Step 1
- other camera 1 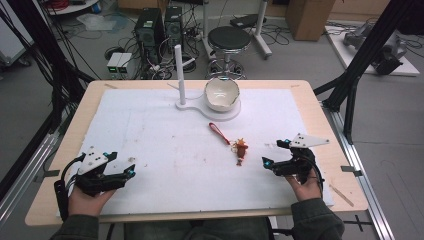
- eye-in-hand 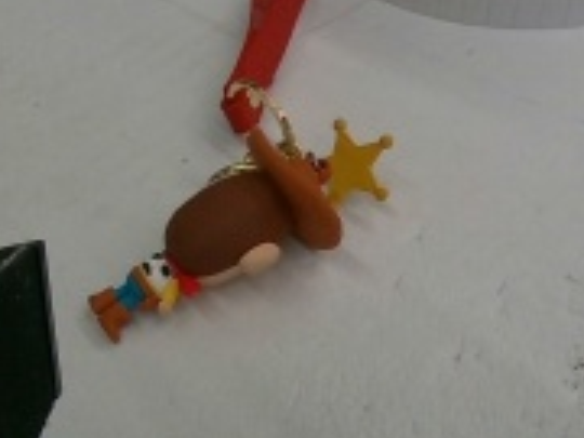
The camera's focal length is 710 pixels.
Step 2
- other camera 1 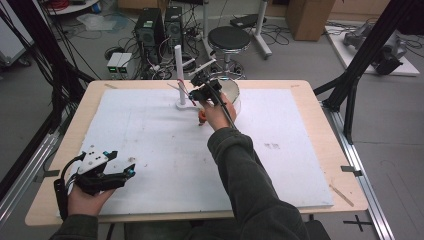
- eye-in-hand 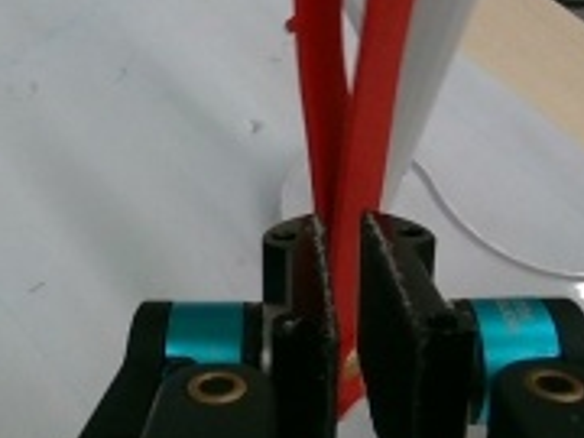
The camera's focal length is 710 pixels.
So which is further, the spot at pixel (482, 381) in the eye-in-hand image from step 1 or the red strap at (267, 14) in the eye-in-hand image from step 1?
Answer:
red strap at (267, 14) in the eye-in-hand image from step 1
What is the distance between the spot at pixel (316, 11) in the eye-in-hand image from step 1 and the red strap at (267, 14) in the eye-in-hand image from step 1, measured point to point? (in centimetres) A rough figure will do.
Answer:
4
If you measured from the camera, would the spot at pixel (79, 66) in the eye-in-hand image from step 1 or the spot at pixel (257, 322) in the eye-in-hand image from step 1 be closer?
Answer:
spot at pixel (257, 322) in the eye-in-hand image from step 1
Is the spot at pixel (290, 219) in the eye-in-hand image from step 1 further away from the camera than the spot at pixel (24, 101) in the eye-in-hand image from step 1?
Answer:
No.
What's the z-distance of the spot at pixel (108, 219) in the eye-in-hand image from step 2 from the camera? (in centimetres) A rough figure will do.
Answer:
25
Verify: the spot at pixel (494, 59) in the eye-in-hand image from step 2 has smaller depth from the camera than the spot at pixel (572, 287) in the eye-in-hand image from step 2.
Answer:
No.
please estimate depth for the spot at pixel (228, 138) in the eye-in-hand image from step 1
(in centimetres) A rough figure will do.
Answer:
24
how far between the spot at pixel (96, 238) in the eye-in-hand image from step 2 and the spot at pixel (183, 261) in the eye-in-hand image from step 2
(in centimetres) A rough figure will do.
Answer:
3
